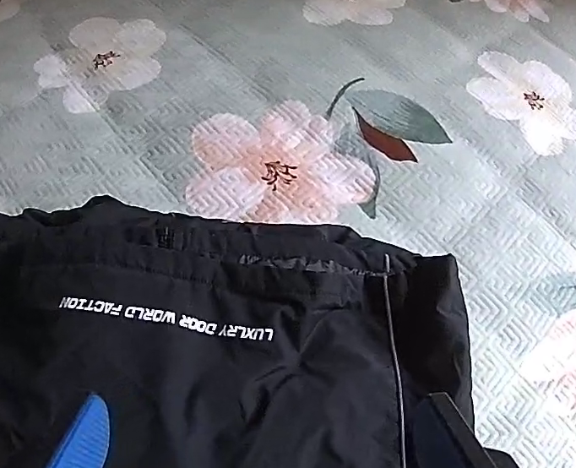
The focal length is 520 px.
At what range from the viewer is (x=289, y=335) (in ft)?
1.30

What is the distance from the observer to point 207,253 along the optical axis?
0.42 metres

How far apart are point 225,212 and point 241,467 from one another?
279mm

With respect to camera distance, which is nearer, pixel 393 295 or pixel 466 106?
pixel 393 295

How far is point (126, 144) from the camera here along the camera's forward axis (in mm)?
584

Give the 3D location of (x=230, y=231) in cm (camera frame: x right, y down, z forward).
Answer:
(-4.9, -0.2, 44.3)

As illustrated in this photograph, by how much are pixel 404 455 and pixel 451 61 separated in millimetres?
576

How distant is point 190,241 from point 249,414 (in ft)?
0.50

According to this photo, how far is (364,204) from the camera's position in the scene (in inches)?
22.41

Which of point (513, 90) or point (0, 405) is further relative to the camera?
point (513, 90)

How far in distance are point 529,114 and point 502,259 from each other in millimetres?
267

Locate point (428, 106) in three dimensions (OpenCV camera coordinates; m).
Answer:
(0.189, -0.172, 0.666)

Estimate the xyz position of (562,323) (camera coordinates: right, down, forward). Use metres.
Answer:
(0.306, 0.095, 0.515)

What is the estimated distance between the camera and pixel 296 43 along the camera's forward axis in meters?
0.70

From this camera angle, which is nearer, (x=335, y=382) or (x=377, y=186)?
(x=335, y=382)

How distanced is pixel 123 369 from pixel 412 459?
23.3 centimetres

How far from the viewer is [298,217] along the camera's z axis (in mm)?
551

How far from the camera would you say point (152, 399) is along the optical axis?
34.6cm

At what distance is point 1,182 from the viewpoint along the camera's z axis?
1.784ft

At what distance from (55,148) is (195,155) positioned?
0.17m

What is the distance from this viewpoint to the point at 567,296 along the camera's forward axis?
1.755ft
